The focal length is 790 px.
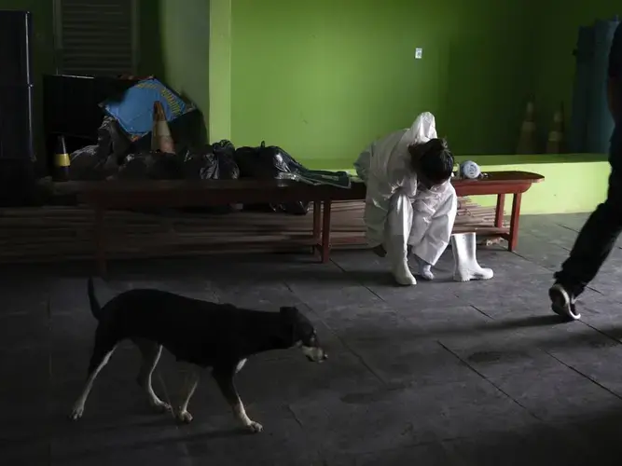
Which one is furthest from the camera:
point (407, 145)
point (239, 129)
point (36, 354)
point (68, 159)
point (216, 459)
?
point (239, 129)

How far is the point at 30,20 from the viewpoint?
5.68 meters

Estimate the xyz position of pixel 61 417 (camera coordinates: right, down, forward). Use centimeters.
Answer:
(-104, 77, 330)

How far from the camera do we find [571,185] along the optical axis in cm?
748

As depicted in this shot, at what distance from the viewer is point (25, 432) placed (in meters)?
3.16

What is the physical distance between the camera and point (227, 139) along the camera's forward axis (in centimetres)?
660

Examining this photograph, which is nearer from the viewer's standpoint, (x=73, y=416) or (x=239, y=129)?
(x=73, y=416)

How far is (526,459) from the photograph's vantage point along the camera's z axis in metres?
3.10

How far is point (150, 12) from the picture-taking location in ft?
28.4

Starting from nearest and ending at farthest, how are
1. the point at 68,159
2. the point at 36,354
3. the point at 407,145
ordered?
1. the point at 36,354
2. the point at 407,145
3. the point at 68,159

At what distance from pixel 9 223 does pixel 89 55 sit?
141 inches

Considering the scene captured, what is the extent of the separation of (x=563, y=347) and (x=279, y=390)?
162 cm

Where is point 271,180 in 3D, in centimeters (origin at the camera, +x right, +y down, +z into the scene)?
(-27, -37, 556)

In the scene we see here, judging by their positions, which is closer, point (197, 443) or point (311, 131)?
point (197, 443)

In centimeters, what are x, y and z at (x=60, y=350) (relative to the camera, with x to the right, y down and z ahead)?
(-126, 59, 398)

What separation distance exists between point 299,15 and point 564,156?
122 inches

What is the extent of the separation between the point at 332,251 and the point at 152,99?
2327 millimetres

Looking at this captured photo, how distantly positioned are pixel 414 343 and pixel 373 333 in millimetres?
246

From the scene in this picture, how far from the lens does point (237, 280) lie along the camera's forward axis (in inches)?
205

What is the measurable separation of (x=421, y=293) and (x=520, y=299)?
24.4 inches

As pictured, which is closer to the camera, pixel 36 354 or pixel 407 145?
pixel 36 354

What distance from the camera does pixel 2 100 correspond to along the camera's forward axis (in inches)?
222

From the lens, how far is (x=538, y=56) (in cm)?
913
